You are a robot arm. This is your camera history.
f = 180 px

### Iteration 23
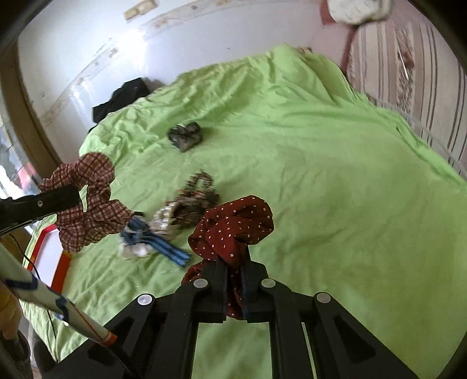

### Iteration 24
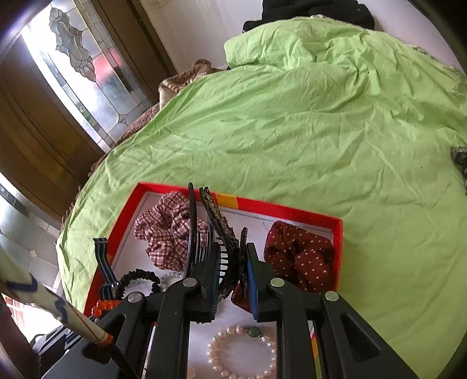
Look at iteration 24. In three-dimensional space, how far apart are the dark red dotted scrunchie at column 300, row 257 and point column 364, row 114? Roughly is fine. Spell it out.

thirty-one centimetres

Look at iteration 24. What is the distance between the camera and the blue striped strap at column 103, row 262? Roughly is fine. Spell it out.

eighteen centimetres

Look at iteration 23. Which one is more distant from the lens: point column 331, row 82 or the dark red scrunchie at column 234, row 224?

point column 331, row 82

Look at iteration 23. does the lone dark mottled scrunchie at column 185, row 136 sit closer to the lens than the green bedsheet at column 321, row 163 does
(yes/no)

no

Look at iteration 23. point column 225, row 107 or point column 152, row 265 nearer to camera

point column 152, row 265

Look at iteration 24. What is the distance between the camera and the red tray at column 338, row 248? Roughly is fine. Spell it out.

fourteen centimetres

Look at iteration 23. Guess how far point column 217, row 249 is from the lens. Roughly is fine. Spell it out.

ten centimetres

